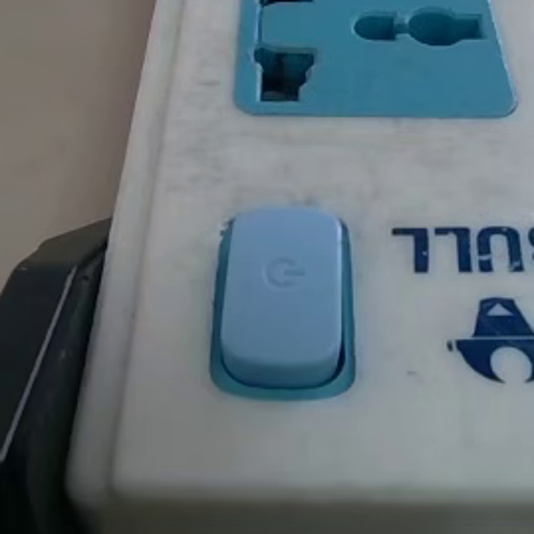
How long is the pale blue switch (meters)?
0.02 m.

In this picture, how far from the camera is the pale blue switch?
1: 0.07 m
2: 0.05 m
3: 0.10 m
1: 0.07 m

